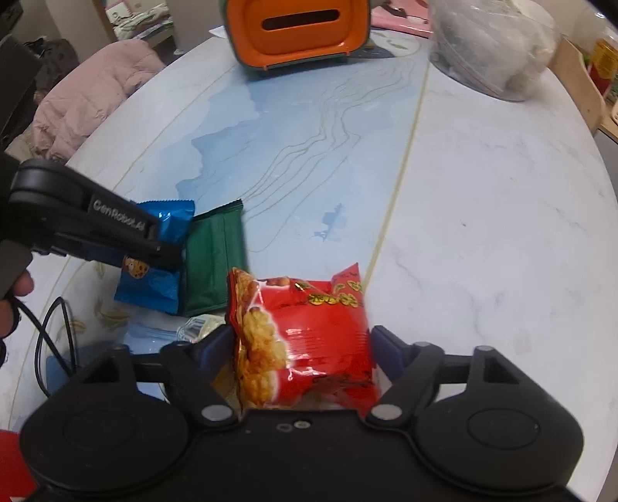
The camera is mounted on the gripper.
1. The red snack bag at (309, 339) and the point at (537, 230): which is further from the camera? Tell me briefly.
It's the point at (537, 230).
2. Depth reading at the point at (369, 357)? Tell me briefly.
Close to 11.7 centimeters.
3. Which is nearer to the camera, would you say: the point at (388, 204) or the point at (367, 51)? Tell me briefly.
The point at (388, 204), by the look of it.
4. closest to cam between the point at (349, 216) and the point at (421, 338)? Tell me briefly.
The point at (421, 338), it seems.
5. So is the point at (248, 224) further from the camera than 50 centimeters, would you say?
No.
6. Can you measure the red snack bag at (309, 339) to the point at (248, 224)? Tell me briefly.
Somewhere around 13.7 centimeters.
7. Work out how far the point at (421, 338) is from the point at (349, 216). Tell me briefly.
My estimate is 10.6 centimeters.
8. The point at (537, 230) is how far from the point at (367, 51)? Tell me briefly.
It's about 36.3 centimeters.
